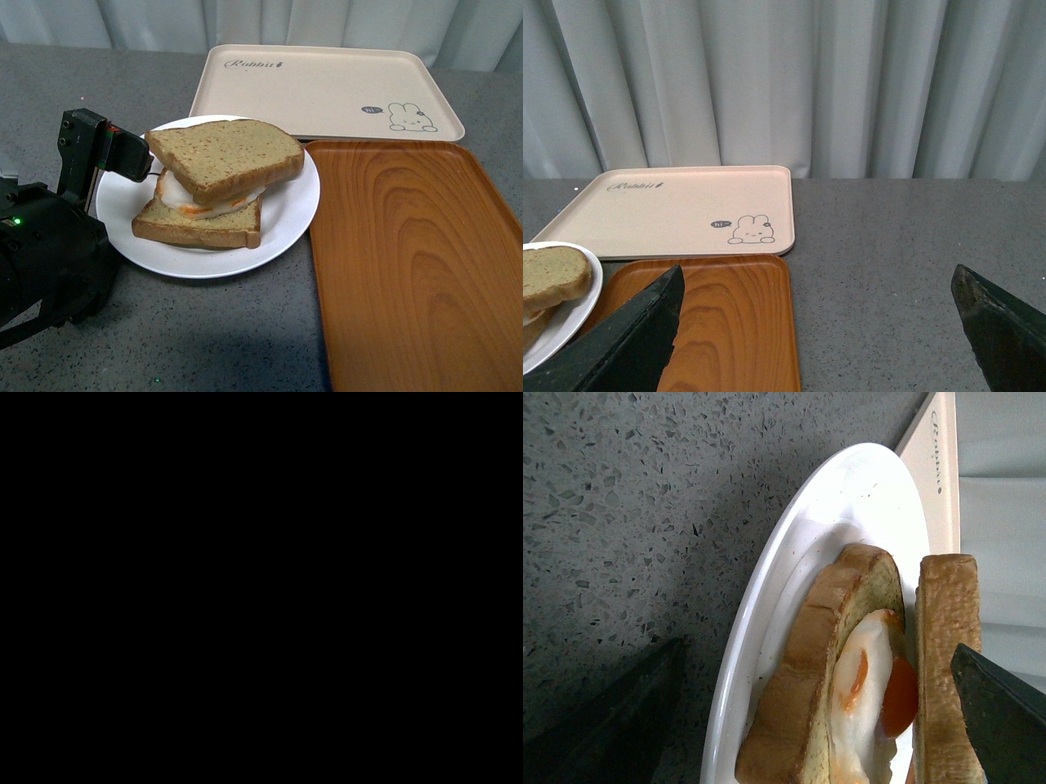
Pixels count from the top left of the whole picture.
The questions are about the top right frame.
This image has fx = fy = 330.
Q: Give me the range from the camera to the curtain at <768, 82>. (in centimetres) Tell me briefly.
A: Close to 56 cm.
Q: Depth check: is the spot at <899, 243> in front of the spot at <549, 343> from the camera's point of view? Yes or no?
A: No
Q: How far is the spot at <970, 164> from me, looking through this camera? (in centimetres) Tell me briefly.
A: Estimated at 67 cm.
